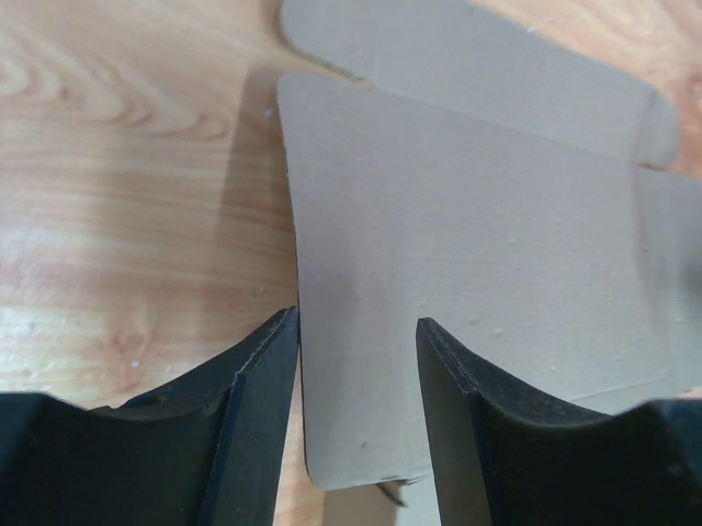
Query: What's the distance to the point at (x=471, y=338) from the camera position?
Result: 21.1 centimeters.
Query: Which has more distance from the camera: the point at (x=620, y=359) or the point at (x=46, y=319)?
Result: The point at (x=620, y=359).
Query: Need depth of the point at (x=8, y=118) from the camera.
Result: 14.1 centimeters.
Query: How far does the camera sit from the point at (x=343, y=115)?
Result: 19.9 centimeters.
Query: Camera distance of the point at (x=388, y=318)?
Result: 18.8 centimeters.
